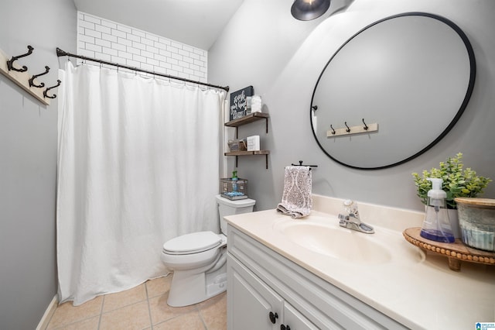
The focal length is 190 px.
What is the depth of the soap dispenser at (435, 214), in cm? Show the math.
Opposite edges: (440, 178), (431, 240)
Physical size ≈ 20.6 cm
Apparent size = √((440 − 431)² + (240 − 178)²) = 63 px
Depth = focal length × physical size / apparent size = 190 × 20.6 / 63 = 62.1 cm
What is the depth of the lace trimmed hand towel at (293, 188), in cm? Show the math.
Opposite edges: (302, 166), (292, 217)
Physical size ≈ 32.5 cm
Apparent size = √((302 − 292)² + (217 − 166)²) = 52 px
Depth = focal length × physical size / apparent size = 190 × 32.5 / 52 = 118.8 cm
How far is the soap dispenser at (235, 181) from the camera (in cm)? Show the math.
Opposite edges: (235, 170), (235, 191)
Physical size ≈ 20.7 cm
Apparent size = 191 − 170 = 21 px
Depth = focal length × physical size / apparent size = 190 × 20.7 / 21 = 187.3 cm
